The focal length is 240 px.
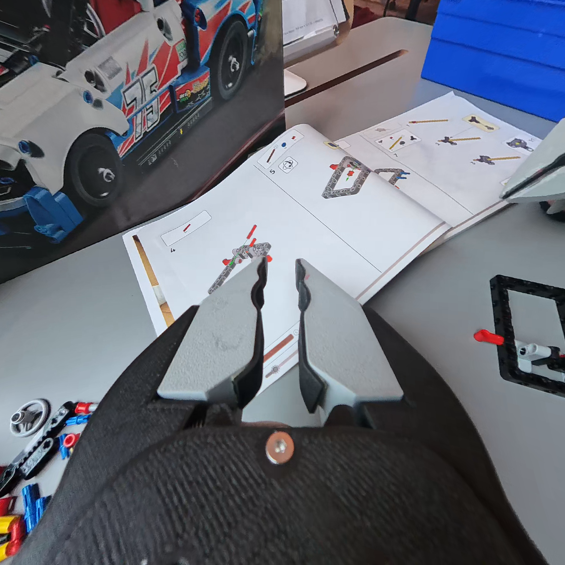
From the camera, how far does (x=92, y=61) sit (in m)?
0.164

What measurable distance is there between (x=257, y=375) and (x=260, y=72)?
27.0 centimetres

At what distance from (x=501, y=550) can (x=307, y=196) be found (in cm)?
22.7

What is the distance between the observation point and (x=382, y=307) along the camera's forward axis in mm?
201

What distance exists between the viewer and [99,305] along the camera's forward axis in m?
0.213

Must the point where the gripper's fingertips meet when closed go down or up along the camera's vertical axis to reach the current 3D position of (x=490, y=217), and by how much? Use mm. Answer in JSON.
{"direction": "up", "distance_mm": 52}

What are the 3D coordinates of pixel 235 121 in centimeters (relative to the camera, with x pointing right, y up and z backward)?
(-4.8, 16.4, -24.2)

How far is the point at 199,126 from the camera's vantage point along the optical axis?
0.228 metres

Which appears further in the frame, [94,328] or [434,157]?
[434,157]

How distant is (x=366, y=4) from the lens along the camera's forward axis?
2.320 meters

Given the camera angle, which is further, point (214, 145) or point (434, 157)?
point (434, 157)

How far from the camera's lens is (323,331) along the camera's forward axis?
0.273 feet

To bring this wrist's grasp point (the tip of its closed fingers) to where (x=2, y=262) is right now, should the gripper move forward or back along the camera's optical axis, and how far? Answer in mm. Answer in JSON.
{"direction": "forward", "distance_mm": 64}

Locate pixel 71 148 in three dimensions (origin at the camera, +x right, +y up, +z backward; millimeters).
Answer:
(-168, 107, -189)

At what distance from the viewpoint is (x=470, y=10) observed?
0.317 metres

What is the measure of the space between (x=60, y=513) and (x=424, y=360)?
9.2 centimetres

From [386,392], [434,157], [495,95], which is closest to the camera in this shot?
[386,392]

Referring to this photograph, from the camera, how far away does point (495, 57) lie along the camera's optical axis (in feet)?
1.076

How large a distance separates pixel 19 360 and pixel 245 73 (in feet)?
1.020

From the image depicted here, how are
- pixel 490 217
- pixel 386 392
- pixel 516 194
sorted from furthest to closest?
1. pixel 490 217
2. pixel 516 194
3. pixel 386 392

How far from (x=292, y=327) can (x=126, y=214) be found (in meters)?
0.209

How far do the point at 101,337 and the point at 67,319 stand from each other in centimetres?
4.0

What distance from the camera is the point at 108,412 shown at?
60 mm

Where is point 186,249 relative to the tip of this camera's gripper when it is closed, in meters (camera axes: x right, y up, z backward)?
(-0.097, 0.018, -0.087)

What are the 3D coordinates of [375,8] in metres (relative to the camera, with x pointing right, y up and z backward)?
(0.850, 2.505, -2.171)

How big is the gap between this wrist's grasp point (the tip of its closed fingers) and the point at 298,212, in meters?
0.091

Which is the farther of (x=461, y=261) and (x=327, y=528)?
(x=461, y=261)
